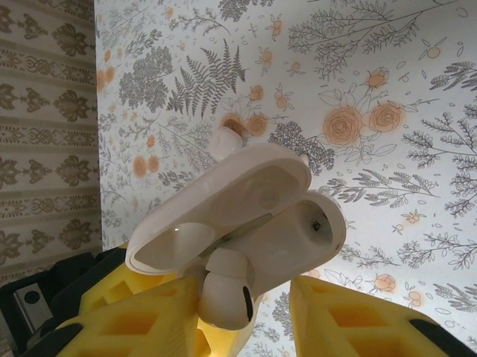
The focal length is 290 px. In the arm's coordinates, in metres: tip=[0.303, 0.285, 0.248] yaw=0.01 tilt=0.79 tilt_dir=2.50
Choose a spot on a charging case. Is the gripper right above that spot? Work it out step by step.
Charging case: pixel (246, 201)
Spot straight below the gripper: (244, 288)
Error right in the image ≈ 0.009 m
Error up in the image ≈ 0.029 m
Image right, in the arm's axes = (cos(yaw), sin(yaw)) = (cos(0.01), sin(0.01)) = (1.000, 0.010)
Image up, in the arm's axes = (-sin(yaw), cos(yaw)) = (-0.010, 1.000)
Move = error right × image right + error up × image up = 0.009 × (1.000, 0.010) + 0.029 × (-0.010, 1.000) = (0.009, 0.029) m
Target = tip + move = (0.303, 0.285) + (0.009, 0.029) = (0.312, 0.314) m
Distance to move = √(0.009² + 0.029²) = 0.030 m
Lined up (within 0.02 m)? 0.030 ≥ 0.02, so no
